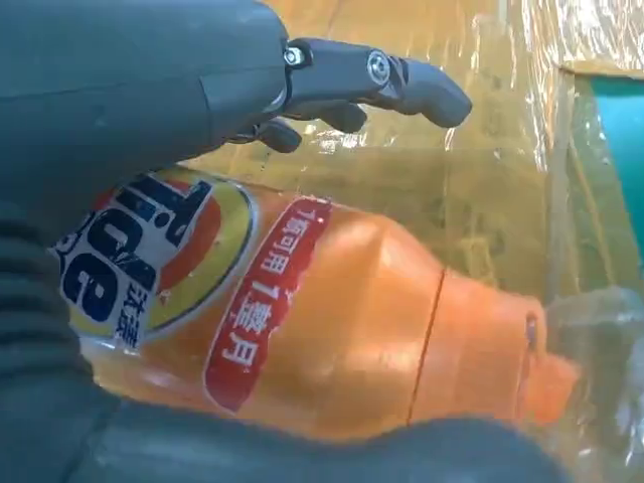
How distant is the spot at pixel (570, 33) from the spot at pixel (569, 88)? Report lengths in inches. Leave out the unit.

2.2

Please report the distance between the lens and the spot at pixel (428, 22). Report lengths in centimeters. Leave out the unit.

27.8

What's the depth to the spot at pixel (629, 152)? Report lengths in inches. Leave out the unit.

7.4

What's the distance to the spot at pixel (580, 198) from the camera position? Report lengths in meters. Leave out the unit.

0.177

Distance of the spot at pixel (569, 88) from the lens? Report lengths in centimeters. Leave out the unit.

22.0

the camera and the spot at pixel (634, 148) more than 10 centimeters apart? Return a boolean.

true

